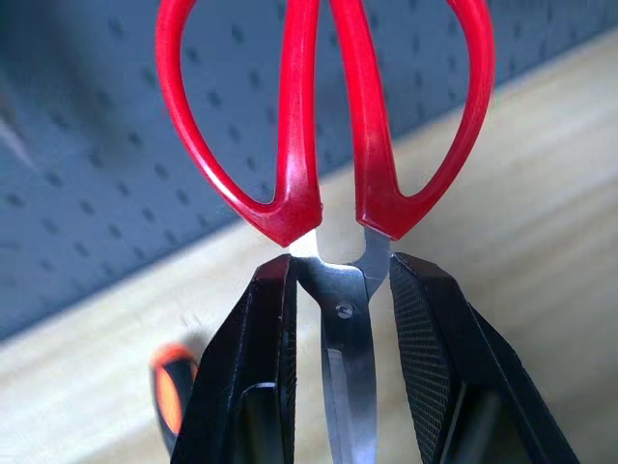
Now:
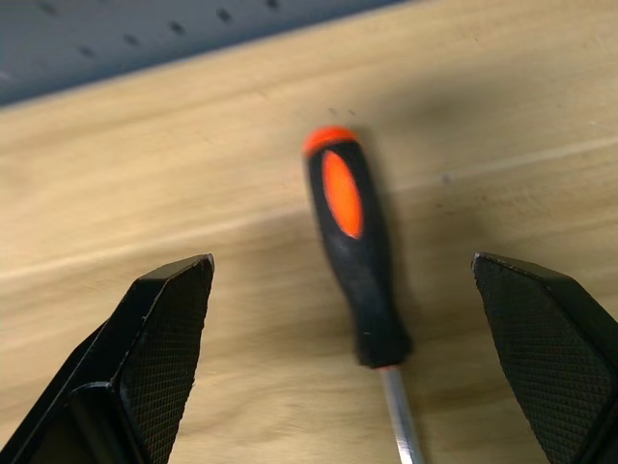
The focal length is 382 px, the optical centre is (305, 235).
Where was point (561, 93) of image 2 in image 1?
hidden
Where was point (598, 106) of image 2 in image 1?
hidden
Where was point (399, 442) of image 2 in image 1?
out of view
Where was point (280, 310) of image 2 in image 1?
out of view
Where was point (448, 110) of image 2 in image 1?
hidden
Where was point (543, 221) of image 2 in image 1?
hidden
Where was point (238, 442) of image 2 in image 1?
out of view
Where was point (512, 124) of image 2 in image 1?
hidden
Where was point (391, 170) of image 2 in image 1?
hidden
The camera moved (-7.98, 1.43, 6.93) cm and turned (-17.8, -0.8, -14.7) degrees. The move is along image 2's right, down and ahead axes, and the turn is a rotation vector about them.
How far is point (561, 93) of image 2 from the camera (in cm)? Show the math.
Match in image 1: hidden, so can't triangulate
Depth ≈ 16.3 cm
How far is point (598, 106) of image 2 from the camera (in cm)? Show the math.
Match in image 1: hidden, so can't triangulate
Depth ≈ 15.7 cm
